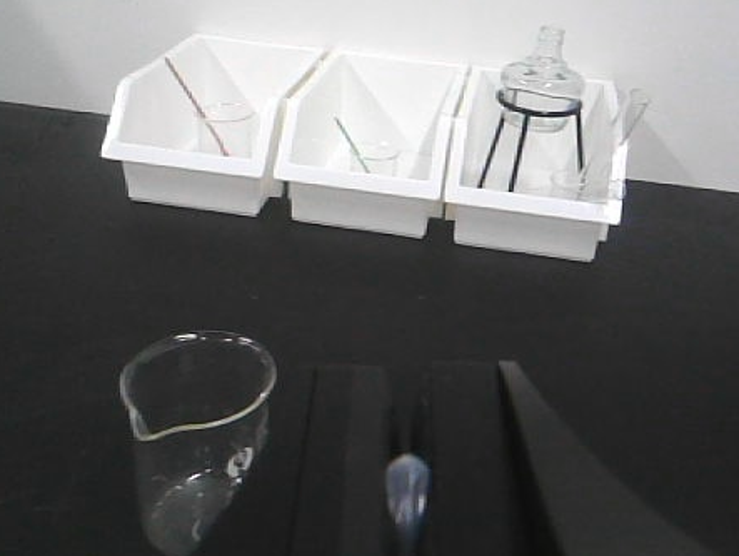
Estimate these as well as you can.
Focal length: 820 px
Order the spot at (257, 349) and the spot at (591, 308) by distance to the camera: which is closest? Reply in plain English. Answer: The spot at (257, 349) sits closer.
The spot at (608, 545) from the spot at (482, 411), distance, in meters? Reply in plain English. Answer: roughly 0.026 m
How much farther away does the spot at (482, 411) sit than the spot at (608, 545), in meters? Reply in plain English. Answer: My estimate is 0.022 m.
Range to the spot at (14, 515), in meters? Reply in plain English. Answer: The depth is 0.465 m.
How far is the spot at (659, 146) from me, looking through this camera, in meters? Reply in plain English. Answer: That's 0.885 m.
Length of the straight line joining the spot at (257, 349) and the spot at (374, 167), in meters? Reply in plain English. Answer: ~0.368 m
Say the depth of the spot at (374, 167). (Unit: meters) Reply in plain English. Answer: Somewhere near 0.780 m.
